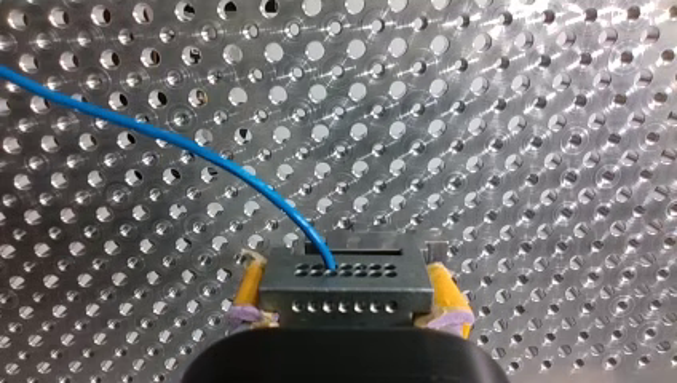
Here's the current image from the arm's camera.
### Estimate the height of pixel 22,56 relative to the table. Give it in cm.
0.0

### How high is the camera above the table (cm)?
24.4

